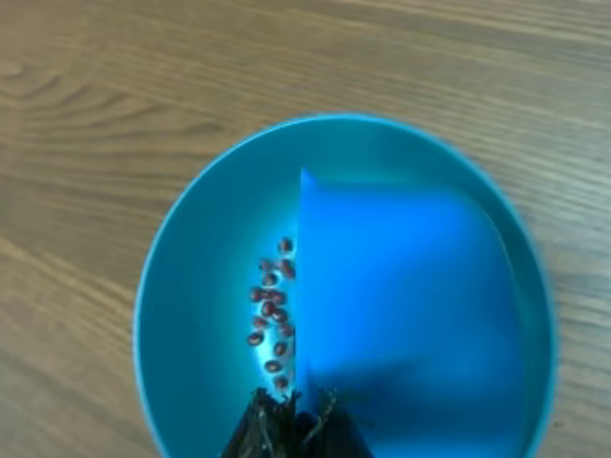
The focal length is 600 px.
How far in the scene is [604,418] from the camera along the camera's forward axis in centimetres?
27.6

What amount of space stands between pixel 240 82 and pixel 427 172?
0.170 metres

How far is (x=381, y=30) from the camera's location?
1.127ft

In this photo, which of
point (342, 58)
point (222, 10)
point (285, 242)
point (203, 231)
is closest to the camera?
point (203, 231)

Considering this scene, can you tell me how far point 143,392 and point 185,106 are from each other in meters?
0.202

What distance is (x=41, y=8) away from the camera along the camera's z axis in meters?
0.448

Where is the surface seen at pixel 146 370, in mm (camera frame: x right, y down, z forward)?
(-66, 59, 253)

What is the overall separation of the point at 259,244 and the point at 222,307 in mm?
35

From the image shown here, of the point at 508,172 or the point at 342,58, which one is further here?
the point at 342,58

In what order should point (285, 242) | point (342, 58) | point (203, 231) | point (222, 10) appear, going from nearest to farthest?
point (203, 231)
point (285, 242)
point (342, 58)
point (222, 10)

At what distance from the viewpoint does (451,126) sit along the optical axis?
321 millimetres

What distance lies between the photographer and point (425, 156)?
0.762ft

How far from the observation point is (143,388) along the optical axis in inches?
9.78

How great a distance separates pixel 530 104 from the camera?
1.006 feet

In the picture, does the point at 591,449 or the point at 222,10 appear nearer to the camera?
the point at 591,449

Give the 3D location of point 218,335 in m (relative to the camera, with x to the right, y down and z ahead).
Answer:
(-0.042, 0.051, 0.292)

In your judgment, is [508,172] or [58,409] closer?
[508,172]

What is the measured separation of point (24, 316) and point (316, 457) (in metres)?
0.384

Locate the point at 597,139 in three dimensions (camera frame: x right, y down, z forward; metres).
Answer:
(0.145, -0.044, 0.293)

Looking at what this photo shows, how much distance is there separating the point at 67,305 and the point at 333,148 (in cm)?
23.6

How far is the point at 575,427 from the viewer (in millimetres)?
280

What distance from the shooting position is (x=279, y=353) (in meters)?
0.292

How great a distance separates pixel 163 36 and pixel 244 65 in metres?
0.069
